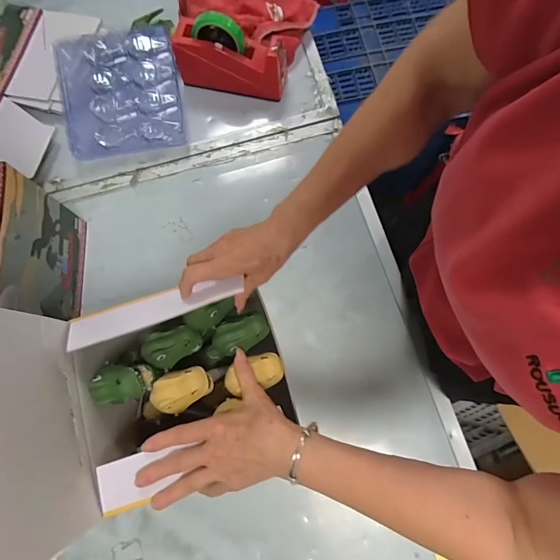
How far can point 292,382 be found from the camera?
1.909 feet

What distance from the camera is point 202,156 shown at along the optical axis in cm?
69.4

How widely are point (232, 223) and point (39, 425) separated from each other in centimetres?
44.9

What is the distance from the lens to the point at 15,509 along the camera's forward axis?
283mm

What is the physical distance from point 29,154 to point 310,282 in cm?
56.9

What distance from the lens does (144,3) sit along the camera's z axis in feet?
2.619

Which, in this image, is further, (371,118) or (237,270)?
(237,270)

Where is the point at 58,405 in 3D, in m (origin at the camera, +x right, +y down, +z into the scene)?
(-0.223, 0.126, 0.363)

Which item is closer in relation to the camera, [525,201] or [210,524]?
[525,201]

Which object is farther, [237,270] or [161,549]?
[161,549]

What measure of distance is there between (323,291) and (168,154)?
39.2 centimetres

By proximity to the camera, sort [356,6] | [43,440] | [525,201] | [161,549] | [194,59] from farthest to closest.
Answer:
[356,6]
[194,59]
[161,549]
[43,440]
[525,201]

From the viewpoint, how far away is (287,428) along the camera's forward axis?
1.154ft

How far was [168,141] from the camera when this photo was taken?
0.680 meters

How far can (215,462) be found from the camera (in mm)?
367

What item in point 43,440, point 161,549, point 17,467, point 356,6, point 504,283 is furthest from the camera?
point 356,6

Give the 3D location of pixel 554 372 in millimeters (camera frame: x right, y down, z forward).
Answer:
(163, 55, 215)

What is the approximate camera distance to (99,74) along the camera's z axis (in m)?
0.640

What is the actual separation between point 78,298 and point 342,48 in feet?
3.140

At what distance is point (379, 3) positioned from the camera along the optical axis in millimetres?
1077

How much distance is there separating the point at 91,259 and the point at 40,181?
198 mm

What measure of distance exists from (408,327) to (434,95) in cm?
39.2

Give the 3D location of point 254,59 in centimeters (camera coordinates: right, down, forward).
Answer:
(-4.6, -39.6, 65.0)
